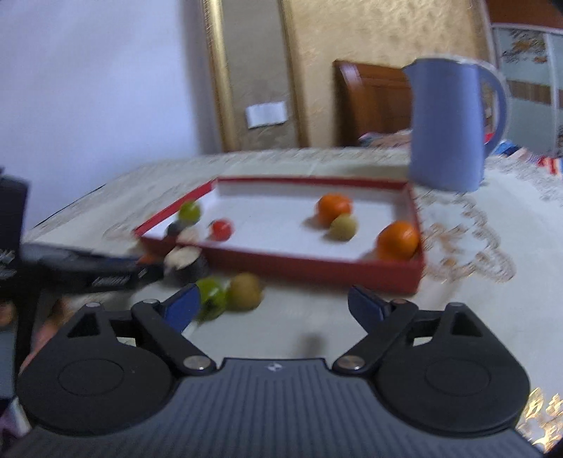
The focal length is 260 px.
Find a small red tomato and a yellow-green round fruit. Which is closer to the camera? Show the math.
Small red tomato: at (221, 228), depth ≈ 31.1 cm
Yellow-green round fruit: at (343, 229), depth ≈ 27.4 cm
Compare the depths: 27.4 < 31.1
Closer: yellow-green round fruit
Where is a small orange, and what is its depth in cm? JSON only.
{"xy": [397, 242], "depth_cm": 21.0}
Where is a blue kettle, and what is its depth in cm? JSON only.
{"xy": [450, 150], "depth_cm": 34.8}
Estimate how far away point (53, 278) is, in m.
0.129
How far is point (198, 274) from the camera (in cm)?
24.4
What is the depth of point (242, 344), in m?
0.178
